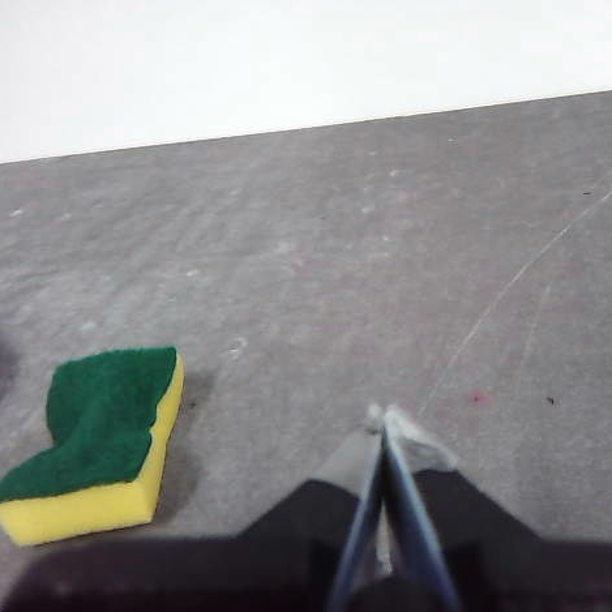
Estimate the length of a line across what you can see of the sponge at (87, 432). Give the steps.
Actual span ~ 10.0 cm
Edges: (63, 539), (107, 351)
Span in the image = sqrt((107 - 63)**2 + (539 - 351)**2) = 193 px
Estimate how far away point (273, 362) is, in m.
0.359
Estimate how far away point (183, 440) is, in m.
0.314
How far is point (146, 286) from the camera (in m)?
0.467
